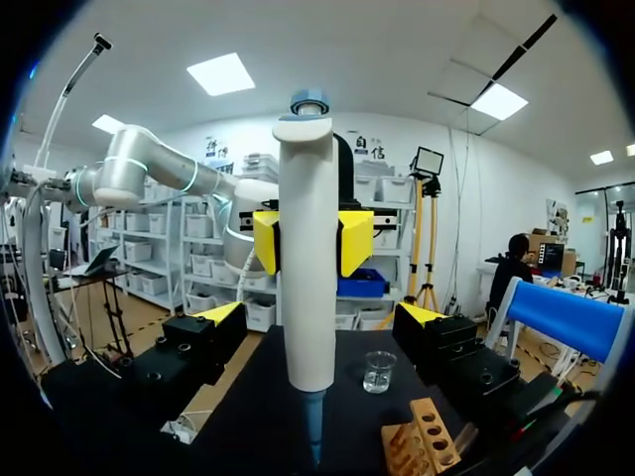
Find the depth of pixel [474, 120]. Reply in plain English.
Along the camera's viewing axis, pixel [474, 120] is 1.94m out.
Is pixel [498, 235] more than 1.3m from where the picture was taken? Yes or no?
yes
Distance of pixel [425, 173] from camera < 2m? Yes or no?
yes
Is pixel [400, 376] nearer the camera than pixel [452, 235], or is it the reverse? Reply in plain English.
Looking at pixel [400, 376] and pixel [452, 235], what sits nearer the lens is pixel [400, 376].
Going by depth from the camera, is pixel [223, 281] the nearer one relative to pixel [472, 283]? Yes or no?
yes
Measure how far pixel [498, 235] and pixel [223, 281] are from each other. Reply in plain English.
The vector from pixel [498, 235] to pixel [223, 281] has a length of 3.55m.
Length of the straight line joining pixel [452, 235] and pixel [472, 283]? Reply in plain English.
A string stretched from pixel [452, 235] to pixel [472, 283] would measure 0.77m.
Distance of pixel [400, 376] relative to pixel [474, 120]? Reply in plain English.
The real-world distance between pixel [474, 120] and pixel [400, 376] is approximately 3.03m.
